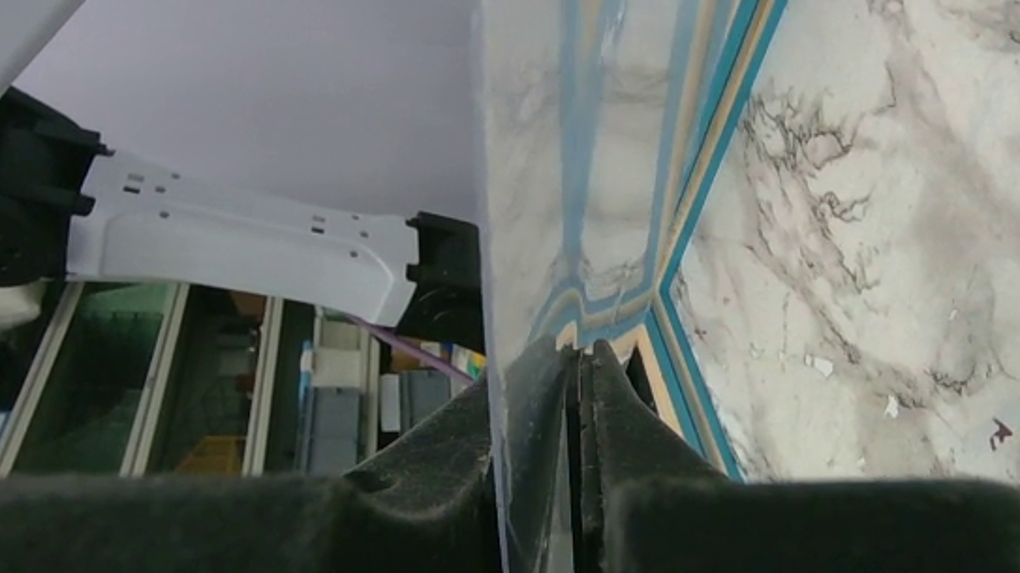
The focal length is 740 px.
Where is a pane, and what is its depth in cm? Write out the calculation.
Location: (81, 421)
Opposite edges: (55, 366), (142, 395)
Size in the image = √((142 - 55)² + (395 - 366)²) = 92 px
Actual size ≈ 29.2 cm
Distance from the camera = focal length × actual size / size in the image = 740 × 29.2 / 92 = 234.9 cm
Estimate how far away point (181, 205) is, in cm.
43.2
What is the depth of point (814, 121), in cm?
31.1
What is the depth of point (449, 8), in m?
0.690
